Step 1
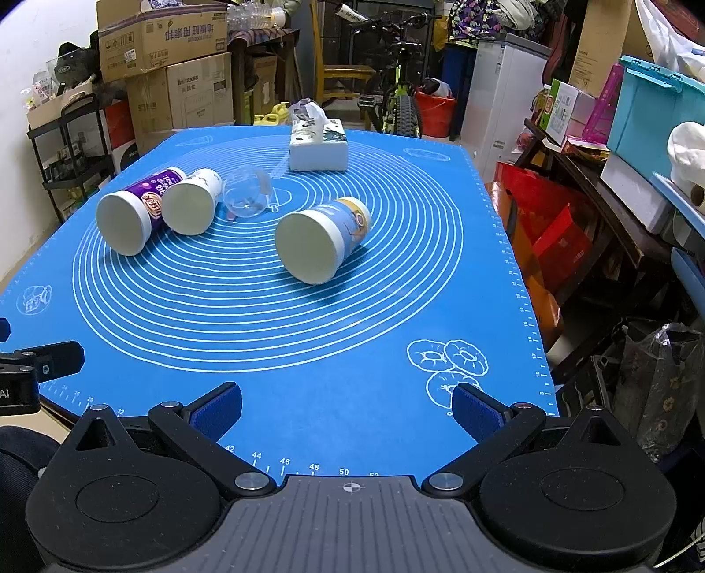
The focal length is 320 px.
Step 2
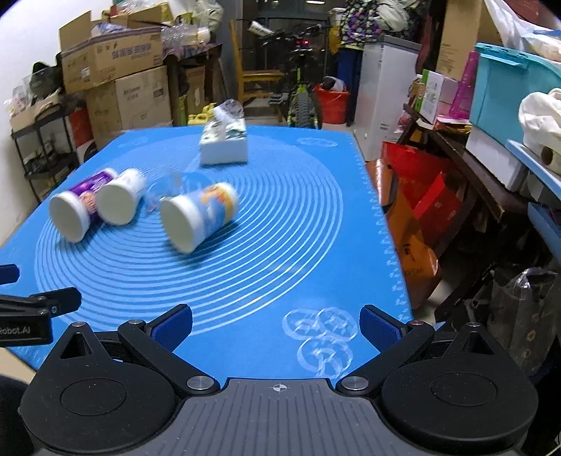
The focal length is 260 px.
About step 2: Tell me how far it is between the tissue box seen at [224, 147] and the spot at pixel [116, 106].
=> Estimated: 84.6 cm.
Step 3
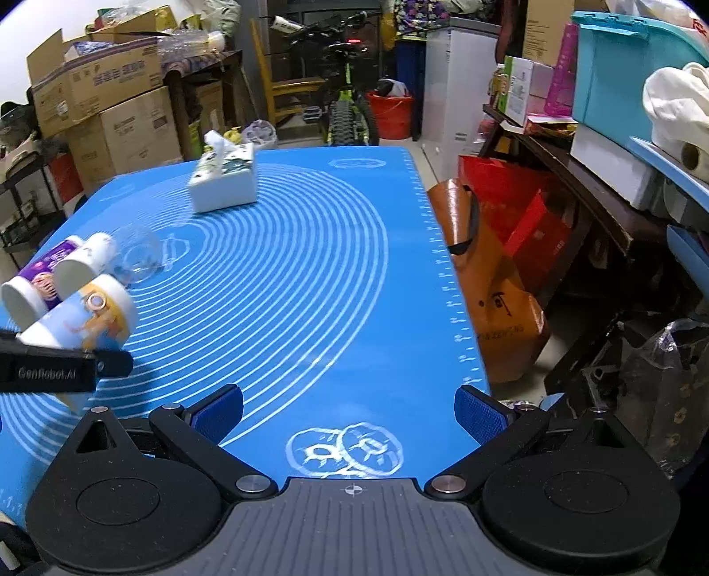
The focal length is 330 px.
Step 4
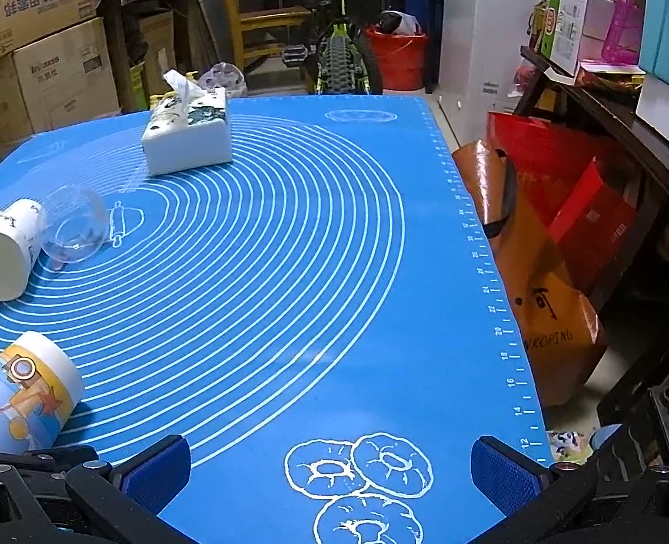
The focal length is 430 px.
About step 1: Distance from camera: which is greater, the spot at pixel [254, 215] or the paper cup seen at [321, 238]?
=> The spot at pixel [254, 215], it's more distant.
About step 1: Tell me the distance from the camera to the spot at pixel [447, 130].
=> The camera is 187.9 cm from the spot at pixel [447, 130].
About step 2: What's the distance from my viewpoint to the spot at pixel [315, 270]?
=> I'd say 28.7 cm.
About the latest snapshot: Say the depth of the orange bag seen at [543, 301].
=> Roughly 62.9 cm from the viewpoint.
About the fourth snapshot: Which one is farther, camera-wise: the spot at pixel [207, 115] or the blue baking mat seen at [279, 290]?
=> The spot at pixel [207, 115] is deeper.
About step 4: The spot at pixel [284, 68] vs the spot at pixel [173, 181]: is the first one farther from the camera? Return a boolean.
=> True
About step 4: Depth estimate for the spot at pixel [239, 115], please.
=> I'd estimate 55.7 cm.
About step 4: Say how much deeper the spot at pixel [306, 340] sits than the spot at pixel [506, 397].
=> 3.6 cm.
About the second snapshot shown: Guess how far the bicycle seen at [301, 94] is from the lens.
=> Estimated at 84.8 cm.
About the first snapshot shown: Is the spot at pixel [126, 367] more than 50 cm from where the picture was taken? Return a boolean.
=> False
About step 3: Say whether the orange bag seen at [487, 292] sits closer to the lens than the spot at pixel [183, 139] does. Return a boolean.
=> True
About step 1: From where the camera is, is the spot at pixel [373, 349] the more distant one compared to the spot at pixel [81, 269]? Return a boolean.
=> False
